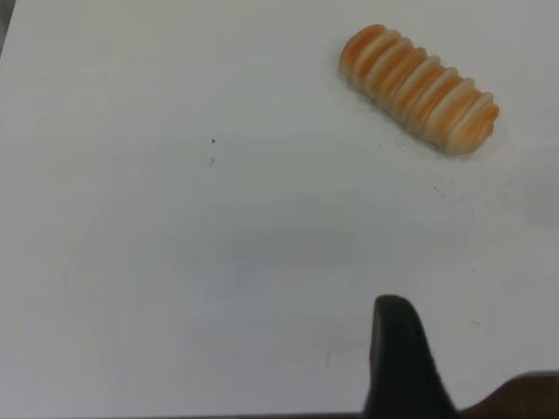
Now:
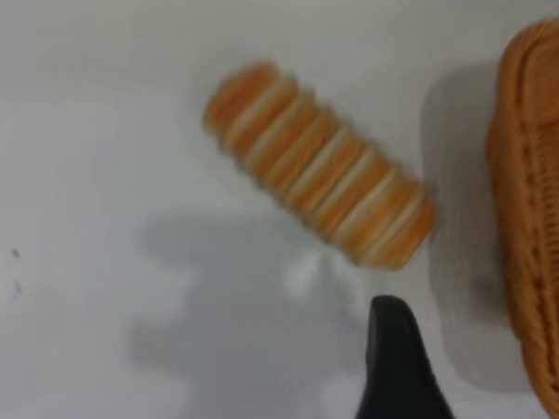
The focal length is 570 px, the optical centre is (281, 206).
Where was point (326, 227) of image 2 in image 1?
[421, 116]
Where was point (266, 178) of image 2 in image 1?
[380, 89]
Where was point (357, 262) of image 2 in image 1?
[447, 144]
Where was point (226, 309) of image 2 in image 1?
[355, 179]
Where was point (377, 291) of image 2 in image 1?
[463, 172]
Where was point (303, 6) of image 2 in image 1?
[401, 22]
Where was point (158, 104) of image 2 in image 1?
[309, 72]
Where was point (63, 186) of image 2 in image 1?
[250, 112]
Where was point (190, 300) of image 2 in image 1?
[331, 173]
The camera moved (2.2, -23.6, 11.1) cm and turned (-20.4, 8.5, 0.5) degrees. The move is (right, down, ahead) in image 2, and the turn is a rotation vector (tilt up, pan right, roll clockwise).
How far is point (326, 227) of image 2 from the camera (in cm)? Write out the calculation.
Match in image 1: (421, 116)
Lens distortion: small
Corrected for the turn = (421, 116) rotated by (20.4, -8.5, -0.5) degrees = (344, -110)
Parallax in y = -110 - 227 = -337 px
Pixels from centre = -110 - 206 = -316 px
Depth = (focal length * move down - pixels from centre * move ahead) / parallax = (570 * (-23.6) - (-316) * 11.1) / (-337) = (-13452 - (-3507.6)) / (-337) = -9944.4 / (-337) = 29.5 cm
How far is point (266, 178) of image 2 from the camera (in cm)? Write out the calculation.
Match in image 1: (380, 89)
Lens distortion: small
Corrected for the turn = (380, 89) rotated by (20.4, -8.5, -0.5) degrees = (300, -147)
Parallax in y = -147 - 178 = -325 px
Pixels from centre = -147 - 206 = -353 px
Depth = (focal length * move down - pixels from centre * move ahead) / parallax = (570 * (-23.6) - (-353) * 11.1) / (-325) = (-13452 - (-3918.3)) / (-325) = -9533.7 / (-325) = 29.3 cm
